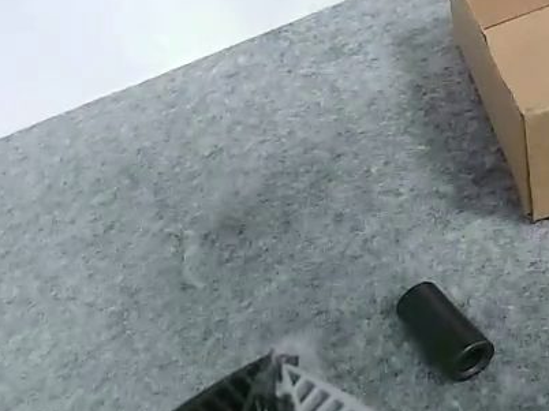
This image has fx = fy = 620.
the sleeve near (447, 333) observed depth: 20.3 cm
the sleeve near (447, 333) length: 3.7 cm
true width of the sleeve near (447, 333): 1.9 cm
